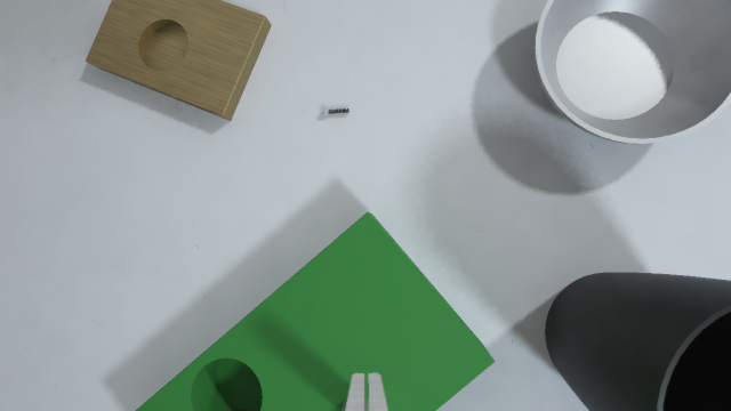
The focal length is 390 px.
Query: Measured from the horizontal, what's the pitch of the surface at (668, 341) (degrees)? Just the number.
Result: 90
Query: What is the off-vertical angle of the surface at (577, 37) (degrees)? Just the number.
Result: 90
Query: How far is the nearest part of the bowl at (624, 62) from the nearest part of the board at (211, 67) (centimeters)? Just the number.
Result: 16.6
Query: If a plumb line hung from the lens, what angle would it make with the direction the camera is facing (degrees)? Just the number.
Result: 7
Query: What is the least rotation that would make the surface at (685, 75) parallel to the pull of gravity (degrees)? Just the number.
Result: 48
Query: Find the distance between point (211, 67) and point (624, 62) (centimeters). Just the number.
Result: 25.6
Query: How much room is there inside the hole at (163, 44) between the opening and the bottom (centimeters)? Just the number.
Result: 0.7
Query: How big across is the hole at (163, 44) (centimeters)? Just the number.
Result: 3.5
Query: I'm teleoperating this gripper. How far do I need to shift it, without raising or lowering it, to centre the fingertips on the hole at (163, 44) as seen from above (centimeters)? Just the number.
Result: 22.0
